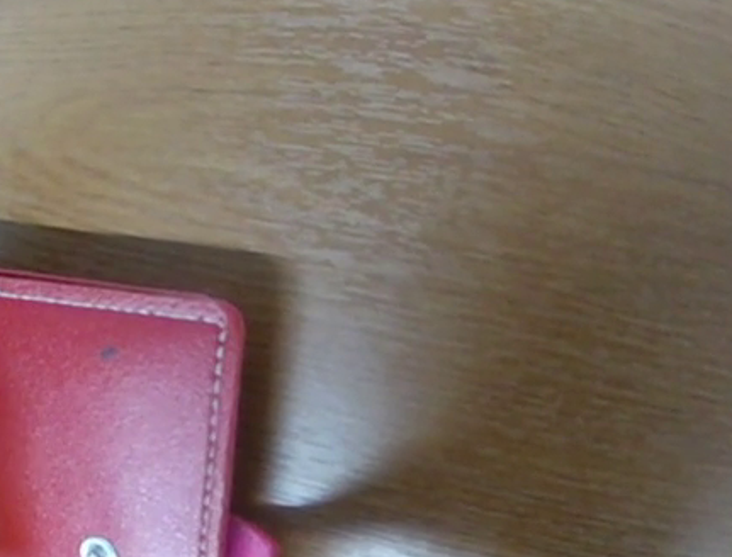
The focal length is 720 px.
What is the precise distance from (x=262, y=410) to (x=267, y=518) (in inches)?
0.86

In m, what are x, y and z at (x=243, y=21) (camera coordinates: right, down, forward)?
(-0.022, -0.049, 0.130)

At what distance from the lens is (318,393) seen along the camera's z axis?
130mm

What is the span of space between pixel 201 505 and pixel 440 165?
0.073m

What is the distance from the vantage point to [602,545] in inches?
4.63

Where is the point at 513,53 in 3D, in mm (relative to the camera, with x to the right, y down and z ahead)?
(27, -39, 118)

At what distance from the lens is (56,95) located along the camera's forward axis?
0.463 ft

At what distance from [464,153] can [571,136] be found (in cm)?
1.9

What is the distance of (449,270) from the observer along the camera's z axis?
0.123 metres

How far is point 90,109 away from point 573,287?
10.1 cm

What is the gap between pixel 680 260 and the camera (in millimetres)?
113

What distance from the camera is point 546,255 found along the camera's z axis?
0.390 ft

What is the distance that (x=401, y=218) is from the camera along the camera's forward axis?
125 mm

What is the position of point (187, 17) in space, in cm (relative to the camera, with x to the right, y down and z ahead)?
(-3.4, -5.2, 13.3)

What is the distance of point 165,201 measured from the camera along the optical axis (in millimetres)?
136

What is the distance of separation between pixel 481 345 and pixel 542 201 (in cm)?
2.7

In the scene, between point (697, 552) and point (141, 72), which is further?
point (141, 72)

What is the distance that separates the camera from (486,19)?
11.9 centimetres

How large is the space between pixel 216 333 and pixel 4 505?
61mm
